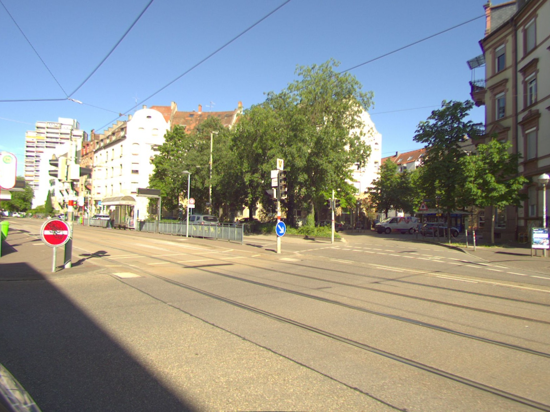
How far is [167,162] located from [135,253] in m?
33.6

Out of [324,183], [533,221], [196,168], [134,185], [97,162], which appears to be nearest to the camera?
[533,221]

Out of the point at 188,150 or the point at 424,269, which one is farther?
the point at 188,150

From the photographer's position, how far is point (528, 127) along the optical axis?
23.5 m

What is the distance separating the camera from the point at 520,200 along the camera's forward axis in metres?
18.8

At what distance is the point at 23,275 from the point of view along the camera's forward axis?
8.10m

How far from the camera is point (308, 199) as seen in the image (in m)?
25.9

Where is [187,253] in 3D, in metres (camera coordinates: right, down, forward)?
(-3.83, 2.03, 14.95)

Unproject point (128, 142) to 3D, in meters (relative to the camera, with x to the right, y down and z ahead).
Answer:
(-26.24, -11.01, 61.02)

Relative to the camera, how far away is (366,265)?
38.2ft

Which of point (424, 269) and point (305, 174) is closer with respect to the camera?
point (424, 269)

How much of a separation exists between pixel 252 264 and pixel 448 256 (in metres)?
10.1

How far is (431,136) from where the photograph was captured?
27.7 metres

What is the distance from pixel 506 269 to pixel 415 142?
1963 cm

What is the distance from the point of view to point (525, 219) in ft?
77.3

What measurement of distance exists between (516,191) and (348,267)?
42.0 ft

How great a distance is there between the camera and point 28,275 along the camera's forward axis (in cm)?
815

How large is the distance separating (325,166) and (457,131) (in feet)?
38.1

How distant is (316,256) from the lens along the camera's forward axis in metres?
14.2

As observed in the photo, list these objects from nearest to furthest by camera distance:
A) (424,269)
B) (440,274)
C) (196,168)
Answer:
(440,274)
(424,269)
(196,168)

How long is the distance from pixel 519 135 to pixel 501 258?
13387 mm

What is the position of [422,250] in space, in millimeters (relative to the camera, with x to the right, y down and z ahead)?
(8253, 2430, 19293)

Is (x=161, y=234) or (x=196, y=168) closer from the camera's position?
(x=161, y=234)
